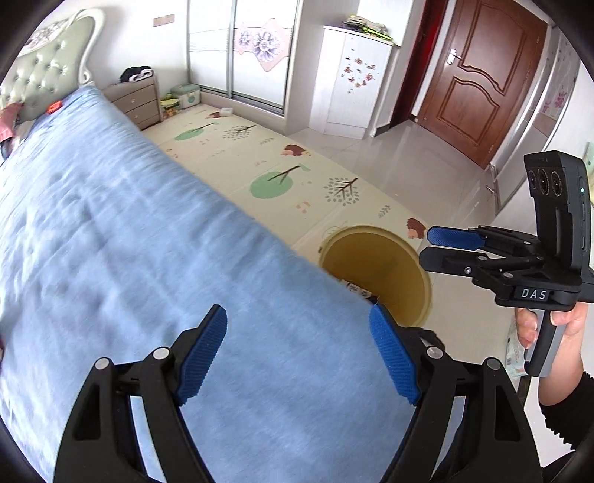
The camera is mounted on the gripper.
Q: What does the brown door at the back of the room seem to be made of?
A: Wood
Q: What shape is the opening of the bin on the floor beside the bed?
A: Round
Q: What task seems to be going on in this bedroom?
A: Someone is holding a gripper device over by the bed, perhaps to tidy up, but the exact task isn't clear.
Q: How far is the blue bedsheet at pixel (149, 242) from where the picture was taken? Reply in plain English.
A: The distance between the camera and the blue bedsheet at pixel (149, 242) comes out to 6.7 inches.
